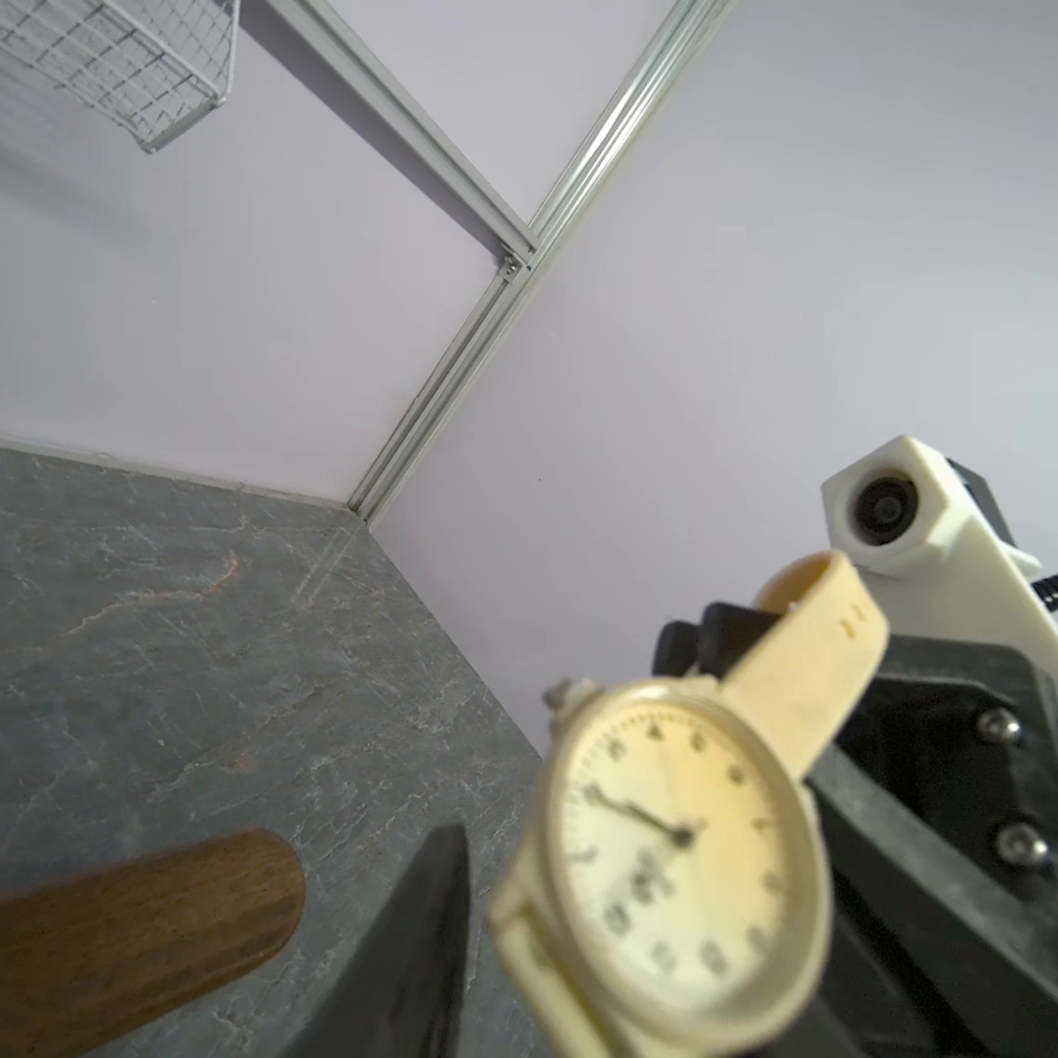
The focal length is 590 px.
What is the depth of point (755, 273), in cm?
64.3
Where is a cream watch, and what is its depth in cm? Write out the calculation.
Pixel: (663, 897)
Edge pixels: (540, 774), (818, 828)
Span in pixels = sqrt((818 - 540)**2 + (828 - 774)**2) = 283 px
Real span ~ 3.1 cm
Distance = focal length * real span / span in pixels = 590 * 3.1 / 283 = 6.5 cm
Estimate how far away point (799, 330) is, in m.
0.62
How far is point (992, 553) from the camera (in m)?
0.14
